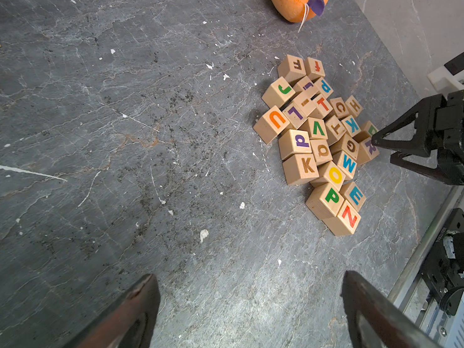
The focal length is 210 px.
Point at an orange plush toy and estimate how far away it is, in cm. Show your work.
Position in the image: (299, 4)
Endpoints: (274, 5), (324, 5)
Size in pixels = 324 - 274 = 50 px
Actual size: about 8.4 cm
Distance = focal length * actual size / size in pixels = 210 * 8.4 / 50 = 35.3 cm
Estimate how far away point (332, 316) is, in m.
0.240
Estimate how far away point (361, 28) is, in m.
0.529
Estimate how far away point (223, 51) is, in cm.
30.6
